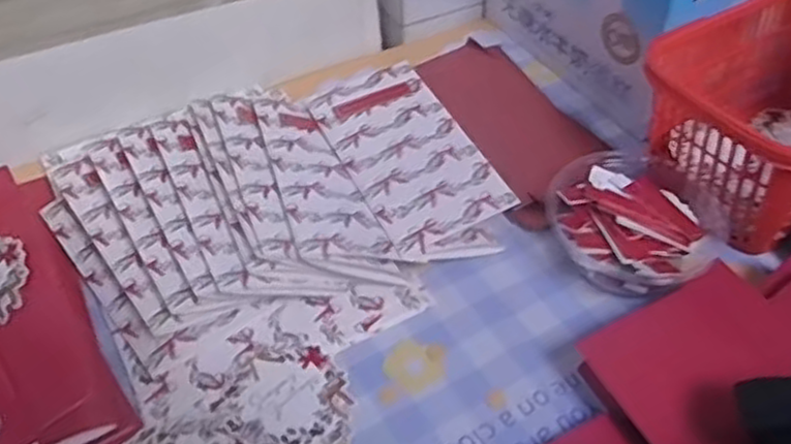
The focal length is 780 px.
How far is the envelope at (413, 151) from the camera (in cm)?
55.0
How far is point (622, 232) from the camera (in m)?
0.500
